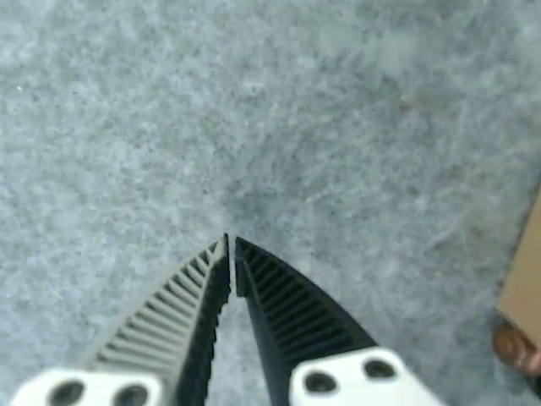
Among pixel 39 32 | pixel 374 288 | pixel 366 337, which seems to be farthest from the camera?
pixel 374 288

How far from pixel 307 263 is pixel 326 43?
70mm

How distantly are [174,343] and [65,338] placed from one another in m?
0.078

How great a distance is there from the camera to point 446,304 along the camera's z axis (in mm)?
137

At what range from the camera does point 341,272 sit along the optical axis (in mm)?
133

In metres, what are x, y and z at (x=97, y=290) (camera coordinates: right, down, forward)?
(-0.060, 0.030, 0.133)

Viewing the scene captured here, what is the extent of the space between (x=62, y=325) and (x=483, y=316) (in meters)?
0.151

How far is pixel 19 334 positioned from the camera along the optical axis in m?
0.136

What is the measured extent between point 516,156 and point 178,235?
0.372 ft

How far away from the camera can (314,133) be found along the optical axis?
0.119 metres

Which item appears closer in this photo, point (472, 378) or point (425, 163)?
point (425, 163)

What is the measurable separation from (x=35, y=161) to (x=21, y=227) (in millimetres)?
23

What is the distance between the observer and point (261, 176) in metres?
0.122

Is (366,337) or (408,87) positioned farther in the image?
(408,87)

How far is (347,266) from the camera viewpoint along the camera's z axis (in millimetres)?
132

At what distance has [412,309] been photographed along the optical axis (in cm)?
13.7

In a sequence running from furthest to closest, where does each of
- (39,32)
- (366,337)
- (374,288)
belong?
(374,288), (39,32), (366,337)

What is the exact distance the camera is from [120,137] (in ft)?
0.385

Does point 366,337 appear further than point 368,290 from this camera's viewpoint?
No

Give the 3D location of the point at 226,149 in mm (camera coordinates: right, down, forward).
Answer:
(-13, -17, 120)

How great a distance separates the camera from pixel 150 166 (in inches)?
4.74

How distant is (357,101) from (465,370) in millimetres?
109

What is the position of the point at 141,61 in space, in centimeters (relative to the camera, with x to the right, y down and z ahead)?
(-3.8, -4.2, 11.2)
